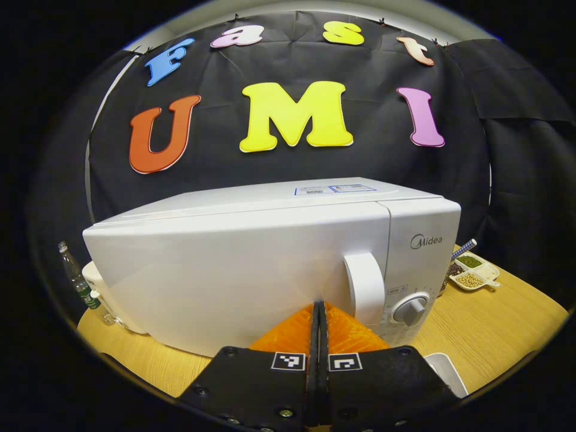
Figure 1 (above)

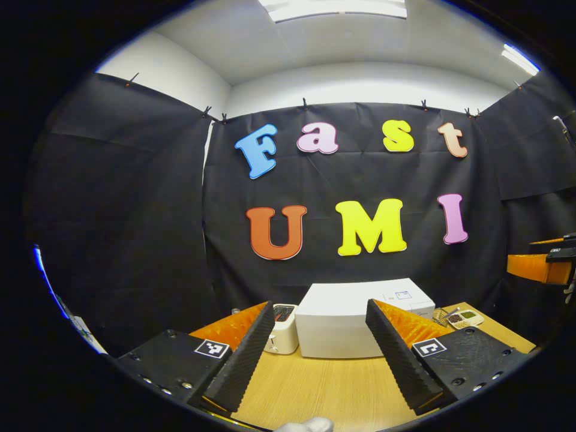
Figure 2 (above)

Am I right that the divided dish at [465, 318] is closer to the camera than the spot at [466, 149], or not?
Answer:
yes
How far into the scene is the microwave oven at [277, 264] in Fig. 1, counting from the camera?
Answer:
11.6 centimeters
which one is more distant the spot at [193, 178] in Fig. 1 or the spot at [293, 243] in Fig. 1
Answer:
the spot at [193, 178] in Fig. 1
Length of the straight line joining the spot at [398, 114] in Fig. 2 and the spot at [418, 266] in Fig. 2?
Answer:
103.2 centimeters
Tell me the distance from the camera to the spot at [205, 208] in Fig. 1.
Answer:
14.5 centimeters
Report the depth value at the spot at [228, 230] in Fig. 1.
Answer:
11.1 centimeters
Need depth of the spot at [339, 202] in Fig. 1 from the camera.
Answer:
12.8 centimeters
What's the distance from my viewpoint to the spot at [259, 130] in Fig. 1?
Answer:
53.7 centimeters
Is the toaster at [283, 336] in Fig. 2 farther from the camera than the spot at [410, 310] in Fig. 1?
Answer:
yes
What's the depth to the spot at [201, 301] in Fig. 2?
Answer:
84.5 centimeters
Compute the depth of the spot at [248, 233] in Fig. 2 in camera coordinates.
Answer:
96.3 centimeters
